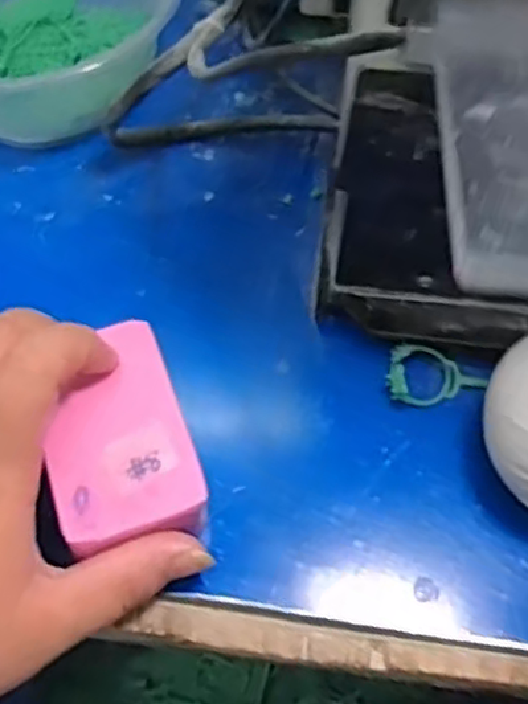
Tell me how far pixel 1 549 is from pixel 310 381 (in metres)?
0.126

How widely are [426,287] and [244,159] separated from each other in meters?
0.111

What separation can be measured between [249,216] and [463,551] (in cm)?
15.6

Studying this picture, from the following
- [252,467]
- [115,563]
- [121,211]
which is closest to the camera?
[115,563]

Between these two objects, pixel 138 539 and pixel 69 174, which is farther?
pixel 69 174

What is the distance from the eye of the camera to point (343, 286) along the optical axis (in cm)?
31.8

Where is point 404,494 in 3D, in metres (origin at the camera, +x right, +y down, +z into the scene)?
(0.046, 0.047, 0.295)

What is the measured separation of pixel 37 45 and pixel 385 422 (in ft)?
0.760

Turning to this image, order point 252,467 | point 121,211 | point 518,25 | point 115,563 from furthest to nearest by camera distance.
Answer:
point 121,211
point 252,467
point 115,563
point 518,25

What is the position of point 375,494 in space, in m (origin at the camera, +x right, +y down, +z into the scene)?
(0.037, 0.047, 0.295)

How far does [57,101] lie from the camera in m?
0.336

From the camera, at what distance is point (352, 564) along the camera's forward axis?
28.4cm

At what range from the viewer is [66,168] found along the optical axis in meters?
0.363

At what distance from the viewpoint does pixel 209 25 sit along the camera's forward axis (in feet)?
1.017

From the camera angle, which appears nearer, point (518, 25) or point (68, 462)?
point (518, 25)

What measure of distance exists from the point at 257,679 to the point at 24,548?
0.175 meters

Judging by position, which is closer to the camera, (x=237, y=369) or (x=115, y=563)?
(x=115, y=563)

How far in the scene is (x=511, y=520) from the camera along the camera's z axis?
292 mm

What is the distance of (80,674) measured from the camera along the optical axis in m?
0.382

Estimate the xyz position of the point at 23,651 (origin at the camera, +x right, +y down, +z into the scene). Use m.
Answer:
(-0.069, 0.085, 0.247)

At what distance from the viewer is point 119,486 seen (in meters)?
0.264

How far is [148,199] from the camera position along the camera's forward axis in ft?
1.170

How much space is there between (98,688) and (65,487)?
157 mm
